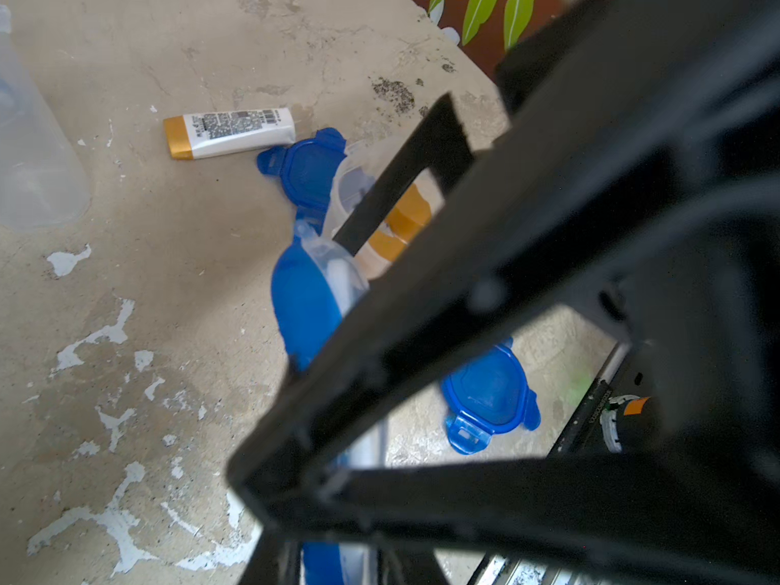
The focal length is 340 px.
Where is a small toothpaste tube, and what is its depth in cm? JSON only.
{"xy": [201, 135], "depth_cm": 31.0}
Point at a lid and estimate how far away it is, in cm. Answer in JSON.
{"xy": [489, 396], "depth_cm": 30.7}
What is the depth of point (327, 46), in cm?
42.7
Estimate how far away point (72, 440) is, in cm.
23.2
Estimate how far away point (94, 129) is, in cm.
31.5
